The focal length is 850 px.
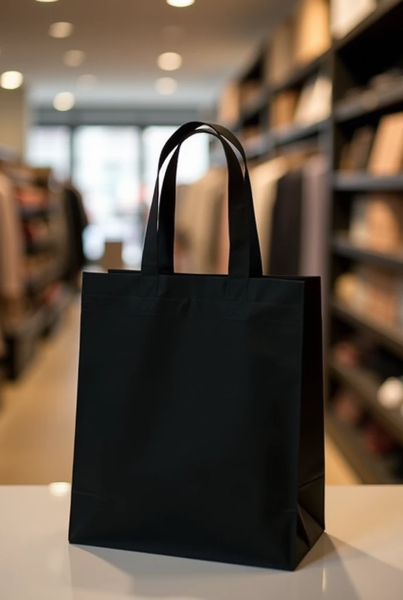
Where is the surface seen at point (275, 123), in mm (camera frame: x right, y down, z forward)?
(367, -882, 4227)

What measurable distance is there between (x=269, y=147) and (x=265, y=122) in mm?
146

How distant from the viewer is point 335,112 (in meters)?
3.52

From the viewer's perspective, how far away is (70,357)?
5094 mm

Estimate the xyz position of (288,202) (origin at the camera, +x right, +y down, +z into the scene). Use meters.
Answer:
(0.34, -0.38, 3.27)

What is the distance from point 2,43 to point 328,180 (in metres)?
2.29

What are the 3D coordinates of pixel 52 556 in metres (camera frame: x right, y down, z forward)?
(-0.16, 0.27, 0.90)

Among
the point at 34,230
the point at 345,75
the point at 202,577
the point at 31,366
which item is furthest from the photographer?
the point at 34,230

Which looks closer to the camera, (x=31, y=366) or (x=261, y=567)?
(x=261, y=567)

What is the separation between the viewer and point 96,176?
2.82 m

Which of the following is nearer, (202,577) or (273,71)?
(202,577)

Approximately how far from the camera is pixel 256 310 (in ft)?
2.79

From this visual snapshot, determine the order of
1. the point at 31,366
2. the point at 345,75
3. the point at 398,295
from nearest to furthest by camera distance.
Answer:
1. the point at 398,295
2. the point at 345,75
3. the point at 31,366

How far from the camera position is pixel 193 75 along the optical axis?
71.9 inches

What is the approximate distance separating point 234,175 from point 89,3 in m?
0.70

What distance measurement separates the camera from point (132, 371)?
901 millimetres

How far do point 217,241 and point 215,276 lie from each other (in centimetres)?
262

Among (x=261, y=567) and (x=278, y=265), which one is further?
(x=278, y=265)

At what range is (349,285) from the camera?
11.7 feet

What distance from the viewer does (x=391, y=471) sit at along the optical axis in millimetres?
2922

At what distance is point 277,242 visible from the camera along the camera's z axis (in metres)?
3.12

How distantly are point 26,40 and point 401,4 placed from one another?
1.54 metres

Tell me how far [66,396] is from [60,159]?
130 cm
